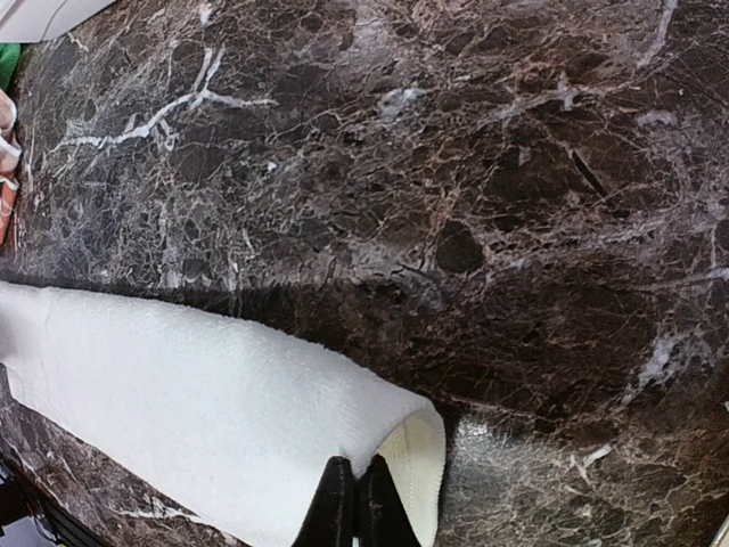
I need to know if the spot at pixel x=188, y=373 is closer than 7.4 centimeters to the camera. No
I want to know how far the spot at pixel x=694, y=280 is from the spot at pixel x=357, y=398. About 11.5 centimeters
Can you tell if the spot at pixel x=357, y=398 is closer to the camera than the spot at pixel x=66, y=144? Yes
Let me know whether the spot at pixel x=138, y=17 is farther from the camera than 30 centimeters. No
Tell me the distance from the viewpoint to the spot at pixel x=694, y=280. About 9.1 centimeters
